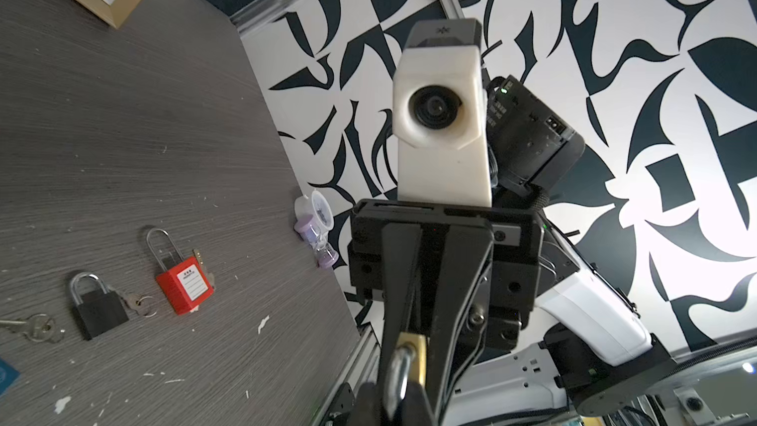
Question: Was the camera aimed too far right to have the red padlock at (187, 289) centred?
Answer: Yes.

Question: To slide the red padlock at (187, 289) away from the centre of the photo, which side of it should I push, right or left?
Answer: Right.

